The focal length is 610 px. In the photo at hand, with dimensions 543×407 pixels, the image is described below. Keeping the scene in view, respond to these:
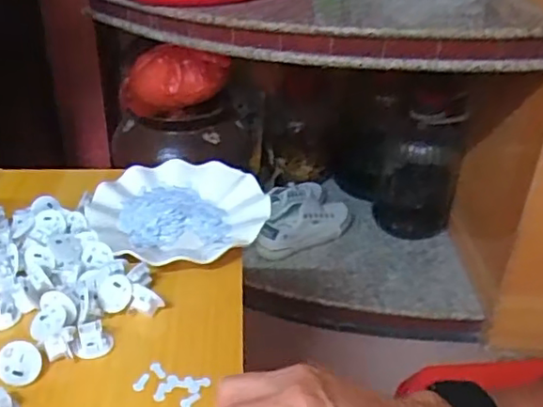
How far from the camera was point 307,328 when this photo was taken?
1.238 metres

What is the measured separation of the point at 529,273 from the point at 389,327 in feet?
0.872

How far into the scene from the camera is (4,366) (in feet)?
1.422

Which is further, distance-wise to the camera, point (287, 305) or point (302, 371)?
point (287, 305)

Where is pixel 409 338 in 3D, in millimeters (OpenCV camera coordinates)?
(257, 260, 1228)

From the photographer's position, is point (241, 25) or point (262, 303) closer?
point (241, 25)

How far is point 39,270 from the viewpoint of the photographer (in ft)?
1.725

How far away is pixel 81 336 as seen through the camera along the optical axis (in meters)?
0.469

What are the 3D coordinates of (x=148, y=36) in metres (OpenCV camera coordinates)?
(-0.229, -0.310, 1.117)

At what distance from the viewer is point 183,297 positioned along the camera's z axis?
1.794ft

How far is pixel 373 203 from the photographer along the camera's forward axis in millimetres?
1492

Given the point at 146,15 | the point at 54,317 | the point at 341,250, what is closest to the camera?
the point at 54,317

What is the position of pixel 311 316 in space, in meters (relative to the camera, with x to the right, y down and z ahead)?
(0.074, 0.223, 1.234)

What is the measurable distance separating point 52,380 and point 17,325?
0.255ft

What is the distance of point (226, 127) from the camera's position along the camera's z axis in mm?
1337

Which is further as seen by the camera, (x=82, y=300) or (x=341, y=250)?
(x=341, y=250)

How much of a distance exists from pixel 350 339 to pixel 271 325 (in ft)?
0.513

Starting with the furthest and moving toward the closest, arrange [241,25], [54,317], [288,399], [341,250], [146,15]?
1. [341,250]
2. [146,15]
3. [241,25]
4. [54,317]
5. [288,399]

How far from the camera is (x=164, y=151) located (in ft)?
4.107

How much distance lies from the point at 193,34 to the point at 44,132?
573 millimetres

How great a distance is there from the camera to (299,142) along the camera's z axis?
1.489m

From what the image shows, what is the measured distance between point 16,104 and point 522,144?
1042 millimetres

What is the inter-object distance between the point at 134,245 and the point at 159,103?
26.79 inches
